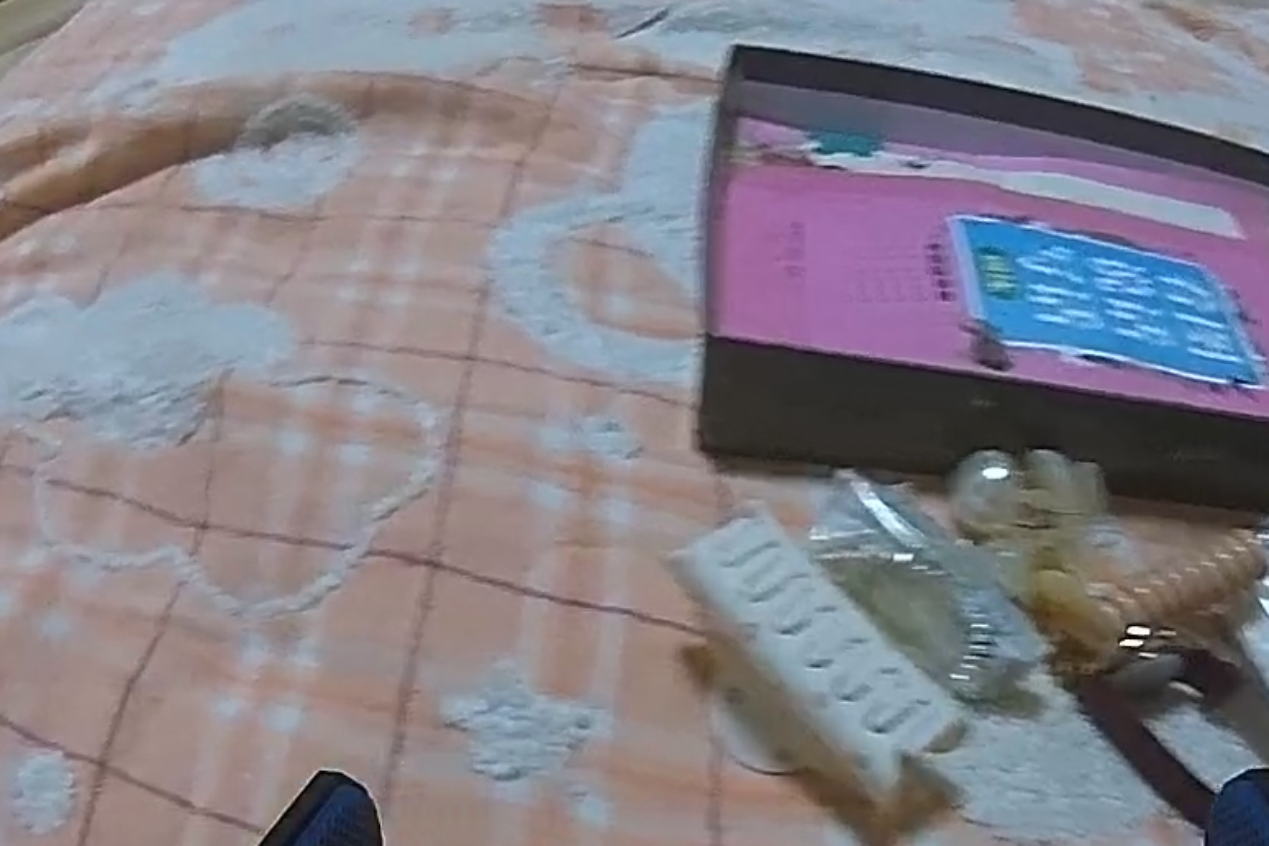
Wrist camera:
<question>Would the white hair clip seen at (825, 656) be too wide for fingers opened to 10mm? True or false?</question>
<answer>True</answer>
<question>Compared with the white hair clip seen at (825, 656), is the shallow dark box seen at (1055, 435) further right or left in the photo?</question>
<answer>Right</answer>
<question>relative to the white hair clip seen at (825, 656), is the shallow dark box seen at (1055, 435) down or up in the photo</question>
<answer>Up</answer>
